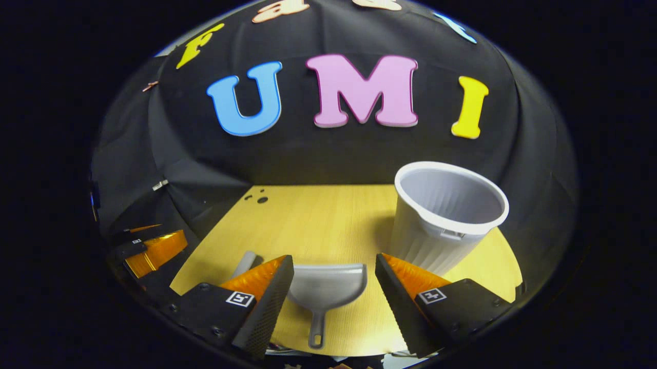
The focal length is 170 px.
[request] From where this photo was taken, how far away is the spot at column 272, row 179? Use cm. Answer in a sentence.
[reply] The z-distance from the camera to the spot at column 272, row 179 is 69.1 centimeters.
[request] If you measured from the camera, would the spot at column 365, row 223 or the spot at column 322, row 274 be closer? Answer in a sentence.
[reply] Between the spot at column 322, row 274 and the spot at column 365, row 223, the nearer to the camera turns out to be the spot at column 322, row 274.
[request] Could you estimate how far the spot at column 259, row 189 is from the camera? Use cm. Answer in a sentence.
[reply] The spot at column 259, row 189 is at a depth of 75.6 centimeters.
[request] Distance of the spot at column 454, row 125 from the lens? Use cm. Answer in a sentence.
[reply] The spot at column 454, row 125 lies at roughly 41.9 centimeters from the camera.
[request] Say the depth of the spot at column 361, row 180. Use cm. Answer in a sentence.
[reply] The distance from the camera to the spot at column 361, row 180 is 66.3 centimeters.
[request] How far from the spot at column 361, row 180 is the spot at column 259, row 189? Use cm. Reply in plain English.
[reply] Straight-line distance, the spot at column 259, row 189 to the spot at column 361, row 180: 48.4 centimeters.
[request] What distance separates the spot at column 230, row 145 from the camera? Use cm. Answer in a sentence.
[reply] The camera depth at the spot at column 230, row 145 is 57.1 centimeters.
